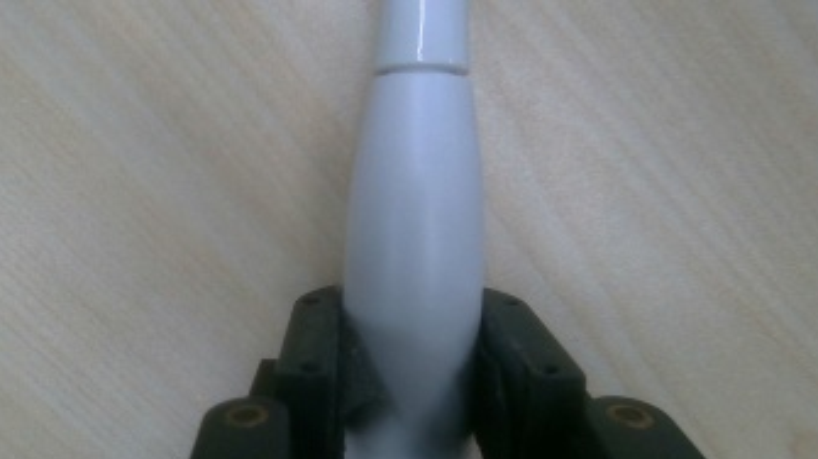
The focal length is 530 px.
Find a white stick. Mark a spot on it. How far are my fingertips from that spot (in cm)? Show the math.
Where the fingertips would meet: pixel (397, 323), depth ≈ 11.2 cm
White stick: pixel (411, 284), depth ≈ 7.9 cm
Forward = object depth − fingertip depth = 7.9 − 11.2 = -3.3 cm
Right of the fingertips ≈ -0.1 cm
Down from the fingertips ≈ -0.8 cm
Distance = √(forward² + right² + down²) = √((-3.3)² + (-0.1)² + (-0.8)²) = 3.4 cm
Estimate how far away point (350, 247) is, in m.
0.084
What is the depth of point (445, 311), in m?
0.080
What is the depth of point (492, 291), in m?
0.113
